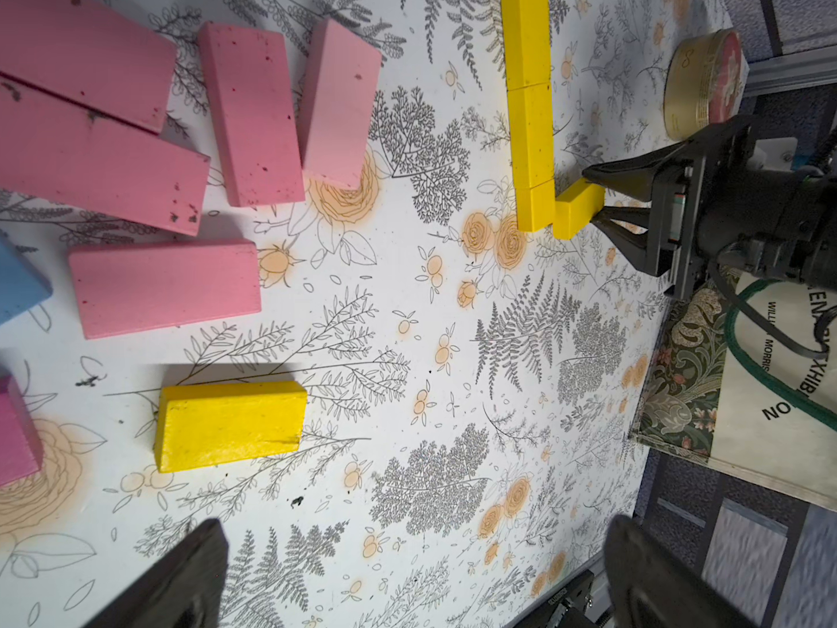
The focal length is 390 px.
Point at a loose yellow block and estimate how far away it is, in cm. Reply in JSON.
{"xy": [229, 425], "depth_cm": 17.0}
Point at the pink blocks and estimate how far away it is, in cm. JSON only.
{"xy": [248, 116], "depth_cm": 14.9}
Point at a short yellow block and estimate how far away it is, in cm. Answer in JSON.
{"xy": [578, 210], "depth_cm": 31.3}
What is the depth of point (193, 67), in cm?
14.7
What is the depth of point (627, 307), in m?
0.46
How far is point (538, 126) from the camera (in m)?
0.26
